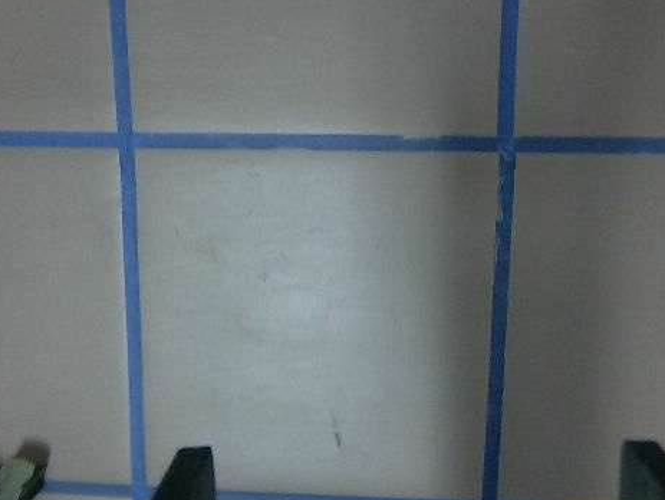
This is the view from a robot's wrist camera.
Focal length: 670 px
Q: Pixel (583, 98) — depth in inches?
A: 15.3 in
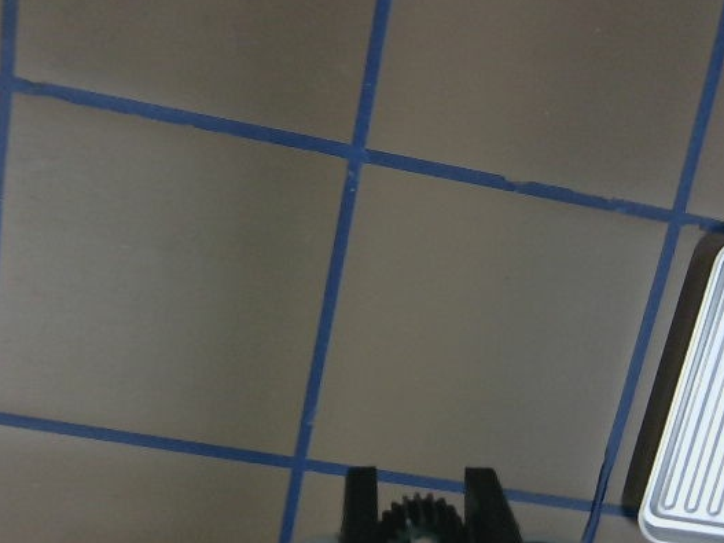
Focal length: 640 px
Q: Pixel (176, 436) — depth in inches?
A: 19.1 in
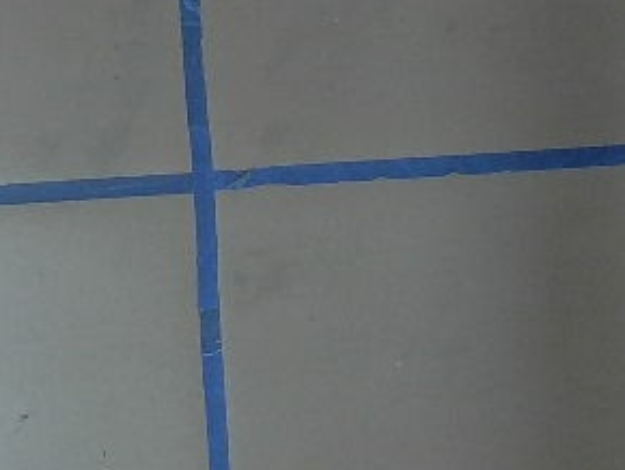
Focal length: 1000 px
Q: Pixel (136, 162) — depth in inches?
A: 18.9 in
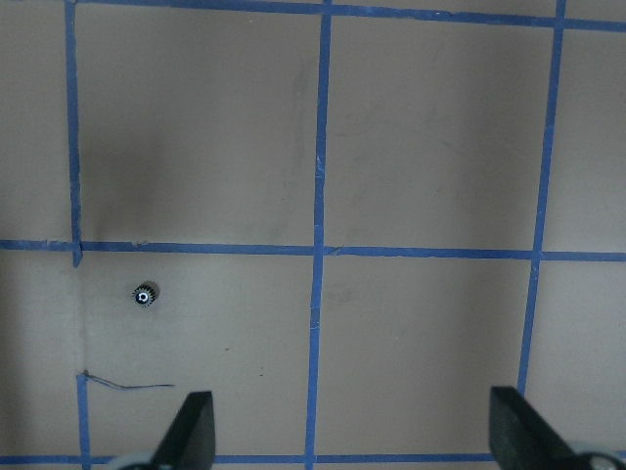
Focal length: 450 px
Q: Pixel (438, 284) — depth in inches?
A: 19.4 in
